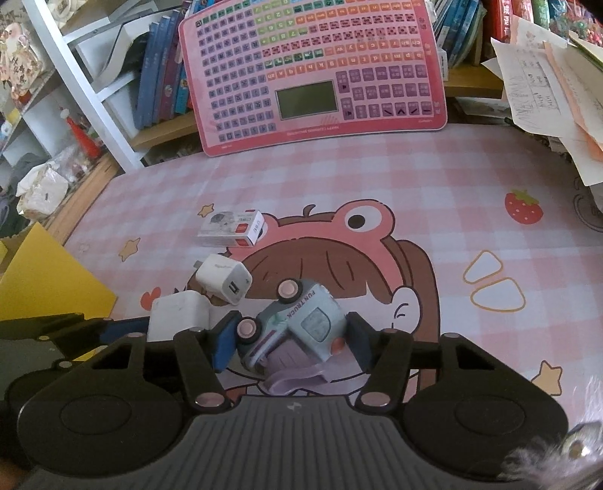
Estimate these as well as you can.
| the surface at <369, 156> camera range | 269 millimetres |
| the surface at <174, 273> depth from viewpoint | 248 millimetres |
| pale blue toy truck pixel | <301, 323> |
